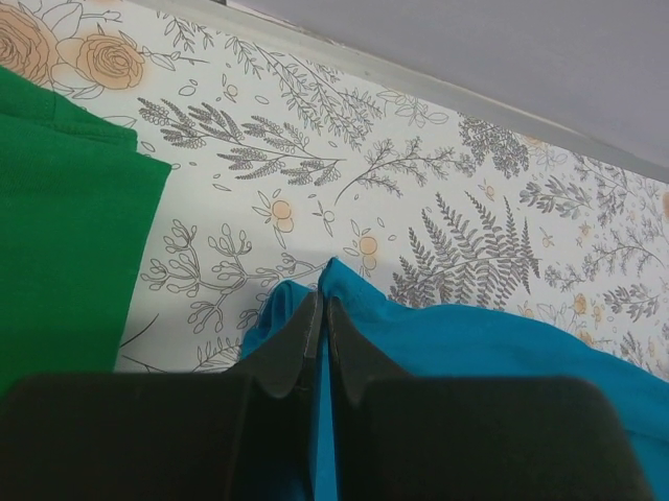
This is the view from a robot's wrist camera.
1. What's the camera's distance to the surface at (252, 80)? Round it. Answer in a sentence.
From where the picture was taken, the surface at (252, 80) is about 9 inches away.
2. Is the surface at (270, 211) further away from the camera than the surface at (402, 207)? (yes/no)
No.
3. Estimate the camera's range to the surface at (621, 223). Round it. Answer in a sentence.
In camera coordinates, the surface at (621, 223) has a depth of 16 inches.
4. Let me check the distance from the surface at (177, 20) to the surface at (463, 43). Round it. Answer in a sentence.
Measured in 3D, the distance from the surface at (177, 20) to the surface at (463, 43) is 7 inches.
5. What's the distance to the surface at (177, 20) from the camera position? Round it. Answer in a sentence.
The picture puts the surface at (177, 20) at a depth of 8 inches.
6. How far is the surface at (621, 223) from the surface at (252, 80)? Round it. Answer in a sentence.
The actual distance between the surface at (621, 223) and the surface at (252, 80) is close to 15 inches.
